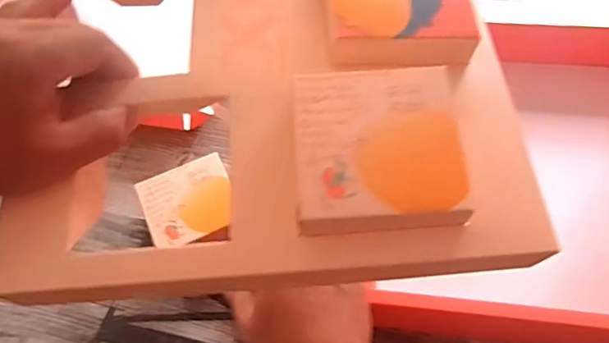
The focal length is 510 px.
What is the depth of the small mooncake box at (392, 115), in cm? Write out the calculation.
Endpoints: (295, 152), (462, 152)
True size: about 8.6 cm
Apparent size = 462 - 295 = 167 px
Depth = focal length * true size / apparent size = 510 * 8.6 / 167 = 26.3 cm
